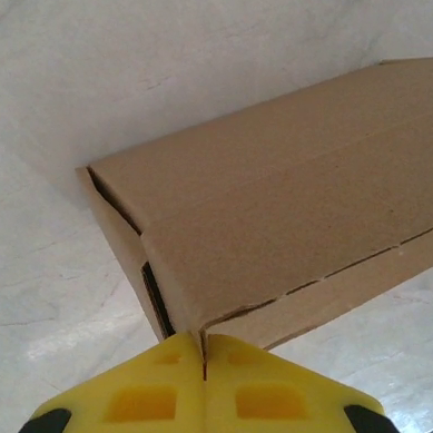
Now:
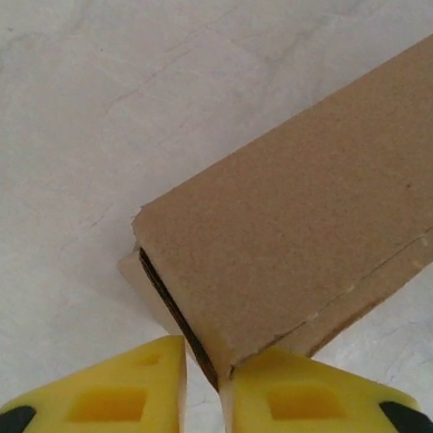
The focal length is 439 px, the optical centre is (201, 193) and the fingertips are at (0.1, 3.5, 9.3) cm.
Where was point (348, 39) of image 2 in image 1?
[422, 3]
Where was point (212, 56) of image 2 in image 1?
out of view
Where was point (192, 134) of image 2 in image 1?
[259, 37]
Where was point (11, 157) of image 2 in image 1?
out of view
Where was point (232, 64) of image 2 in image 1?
out of view
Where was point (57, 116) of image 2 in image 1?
out of view
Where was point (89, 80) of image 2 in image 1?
out of view
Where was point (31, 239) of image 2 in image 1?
[92, 82]
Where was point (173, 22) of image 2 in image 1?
out of view
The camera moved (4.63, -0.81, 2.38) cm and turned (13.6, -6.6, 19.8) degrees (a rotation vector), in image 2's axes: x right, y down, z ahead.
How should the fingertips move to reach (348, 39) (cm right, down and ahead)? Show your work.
Same point in image 1: (422, 3)
Lens distortion: small
Corrected for the turn = (422, 3) rotated by (-13.6, 6.6, -19.8) degrees = (405, 41)
Disparity in x = 405 − 348 = 57 px
Pixels from centre = 405 − 201 = 204 px
Depth = (focal length × move right − pixels from centre × move ahead) ÷ disparity = (439 × 4.63 − 204 × 2.38) ÷ 57 = (2032.57 − 485.52) ÷ 57 = 1547.05 ÷ 57 = 27.1 cm
Right of the camera = (x − centre x) × depth ÷ focal length = (348 − 201) × 27.1 ÷ 439 = 9.1 cm
Down from the camera = (y − centre y) × depth ÷ focal length = (39 − 193) × 27.1 ÷ 439 = -9.5 cm
From the fingertips = (right, down, depth) − fingertips = (9.1, -9.5, 27.1) − (0.1, 3.5, 9.3) = (9.0, -13.0, 17.8) cm
If I closed now, would that point be between the fingertips? no
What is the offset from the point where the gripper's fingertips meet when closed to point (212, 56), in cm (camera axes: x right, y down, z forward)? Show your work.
Same point in image 1: out of view, so can't triangulate
Depth by eye ≈ 25.1 cm
Right of the camera = (x − centre x) × depth ÷ focal length = (212 − 201) × 25.1 ÷ 439 = 0.6 cm
Down from the camera = (y − centre y) × depth ÷ focal length = (56 − 193) × 25.1 ÷ 439 = -7.8 cm
From the fingertips = (right, down, depth) − fingertips = (0.6, -7.8, 25.1) − (0.1, 3.5, 9.3) = (0.5, -11.3, 15.8) cm
If I closed now, would that point be between the fingertips? no
